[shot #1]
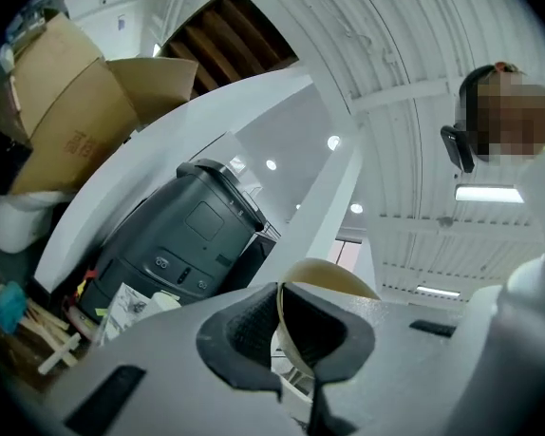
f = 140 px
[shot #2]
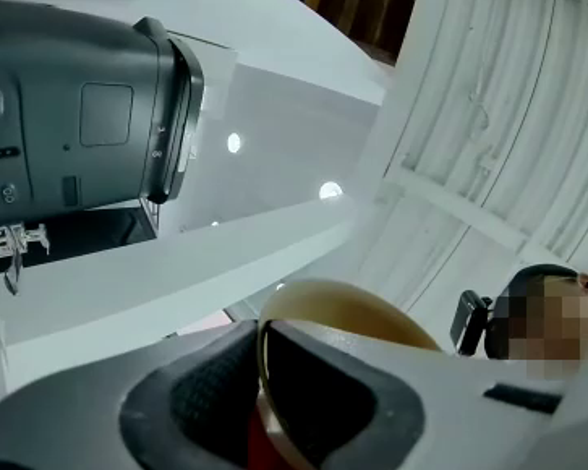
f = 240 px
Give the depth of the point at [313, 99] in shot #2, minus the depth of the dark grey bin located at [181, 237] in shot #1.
2736 millimeters
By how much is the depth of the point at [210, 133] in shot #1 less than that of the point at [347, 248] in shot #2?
1252 millimeters
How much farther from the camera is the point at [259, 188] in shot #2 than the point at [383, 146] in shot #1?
2908 millimeters
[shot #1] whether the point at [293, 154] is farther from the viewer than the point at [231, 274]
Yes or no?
Yes
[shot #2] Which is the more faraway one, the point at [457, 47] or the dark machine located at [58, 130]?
The point at [457, 47]
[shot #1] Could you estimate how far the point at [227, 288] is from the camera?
About 929 millimeters
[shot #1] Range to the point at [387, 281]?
About 3285 millimeters
